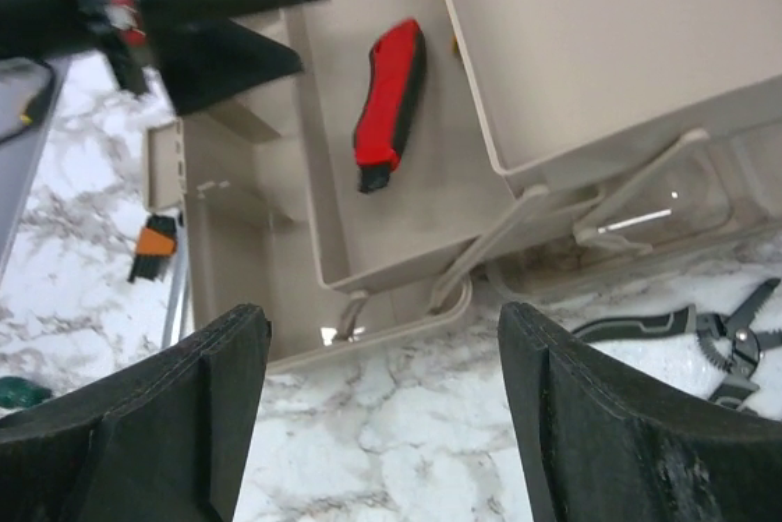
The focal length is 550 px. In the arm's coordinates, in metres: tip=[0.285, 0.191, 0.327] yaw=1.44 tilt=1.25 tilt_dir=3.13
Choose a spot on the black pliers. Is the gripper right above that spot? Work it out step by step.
Black pliers: at (750, 344)
Where the gripper would land: (535, 402)
Offset right in the picture ≈ 0.155 m
Offset up in the picture ≈ 0.033 m
Picture right, in the arm's axes = (cos(yaw), sin(yaw)) = (cos(1.44), sin(1.44)) = (0.130, 0.991)
Picture up, in the arm's axes = (-sin(yaw), cos(yaw)) = (-0.991, 0.130)
Move = offset right × picture right + offset up × picture up = 0.155 × (0.130, 0.991) + 0.033 × (-0.991, 0.130) = (-0.013, 0.158) m
Target = tip + move = (0.285, 0.191) + (-0.013, 0.158) = (0.272, 0.349) m
Length of the move = √((-0.013)² + 0.158²) = 0.159 m
Lined up (within 0.02 m)? 0.159 ≥ 0.02, so no
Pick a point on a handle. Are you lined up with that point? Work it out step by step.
Handle: at (675, 323)
Where the gripper would land: (535, 402)
Offset right in the picture ≈ 0.107 m
Offset up in the picture ≈ 0.051 m
Picture right, in the arm's axes = (cos(yaw), sin(yaw)) = (cos(1.44), sin(1.44)) = (0.130, 0.991)
Picture up, in the arm's axes = (-sin(yaw), cos(yaw)) = (-0.991, 0.130)
Move = offset right × picture right + offset up × picture up = 0.107 × (0.130, 0.991) + 0.051 × (-0.991, 0.130) = (-0.037, 0.113) m
Target = tip + move = (0.285, 0.191) + (-0.037, 0.113) = (0.248, 0.304) m
Length of the move = √((-0.037)² + 0.113²) = 0.119 m
Lined up (within 0.02 m)? 0.119 ≥ 0.02, so no
